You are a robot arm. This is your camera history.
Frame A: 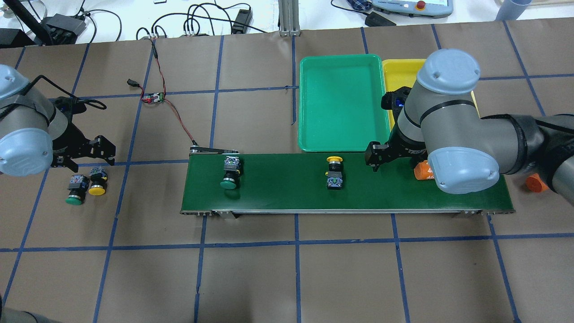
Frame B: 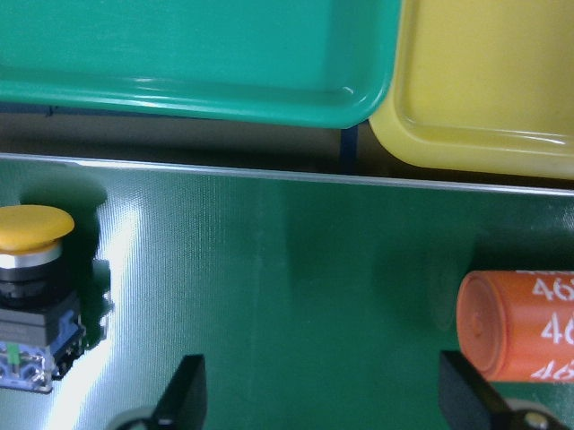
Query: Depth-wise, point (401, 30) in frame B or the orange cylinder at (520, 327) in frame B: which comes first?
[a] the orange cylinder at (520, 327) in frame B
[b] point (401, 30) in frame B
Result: [a] the orange cylinder at (520, 327) in frame B
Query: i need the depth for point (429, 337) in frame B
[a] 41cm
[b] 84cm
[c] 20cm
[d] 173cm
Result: [c] 20cm
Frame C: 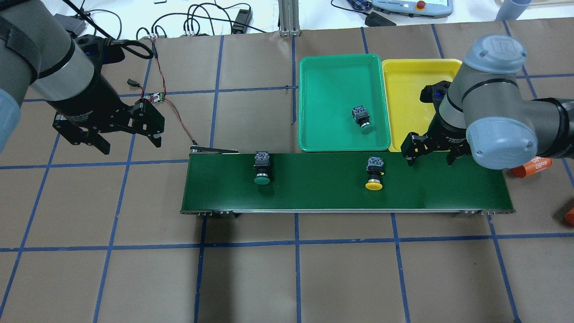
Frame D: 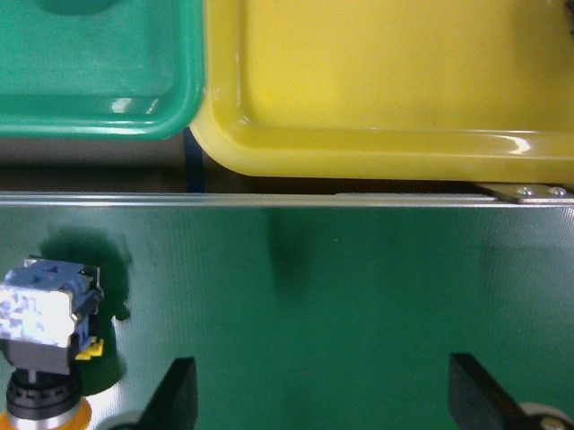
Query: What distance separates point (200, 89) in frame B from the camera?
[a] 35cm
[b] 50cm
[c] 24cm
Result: [c] 24cm
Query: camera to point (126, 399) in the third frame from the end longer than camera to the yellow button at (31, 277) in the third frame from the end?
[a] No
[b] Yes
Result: [b] Yes
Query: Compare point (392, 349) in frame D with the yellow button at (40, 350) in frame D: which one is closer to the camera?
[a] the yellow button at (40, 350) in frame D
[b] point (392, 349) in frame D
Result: [a] the yellow button at (40, 350) in frame D
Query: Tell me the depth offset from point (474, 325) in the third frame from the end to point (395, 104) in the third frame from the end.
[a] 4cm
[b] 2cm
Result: [a] 4cm
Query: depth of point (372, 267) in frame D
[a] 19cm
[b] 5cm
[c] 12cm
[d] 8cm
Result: [a] 19cm
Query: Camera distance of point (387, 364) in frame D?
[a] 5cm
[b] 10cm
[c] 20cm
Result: [c] 20cm
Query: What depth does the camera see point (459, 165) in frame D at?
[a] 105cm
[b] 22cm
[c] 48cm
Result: [b] 22cm
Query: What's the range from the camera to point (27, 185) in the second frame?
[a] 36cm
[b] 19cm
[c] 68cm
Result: [b] 19cm
